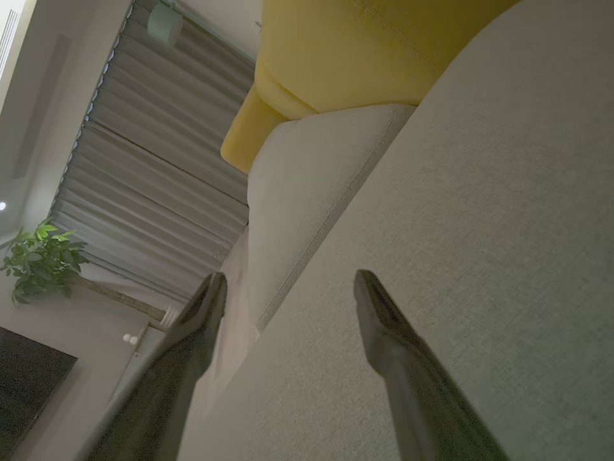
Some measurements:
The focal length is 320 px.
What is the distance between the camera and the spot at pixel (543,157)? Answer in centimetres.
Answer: 20 cm
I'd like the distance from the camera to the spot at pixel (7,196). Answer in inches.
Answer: 119 in
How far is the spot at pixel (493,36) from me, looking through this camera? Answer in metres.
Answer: 0.36 m
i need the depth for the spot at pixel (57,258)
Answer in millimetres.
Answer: 2857 mm
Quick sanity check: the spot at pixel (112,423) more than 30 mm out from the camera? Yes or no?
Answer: yes
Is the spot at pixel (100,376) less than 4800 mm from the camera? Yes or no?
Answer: yes
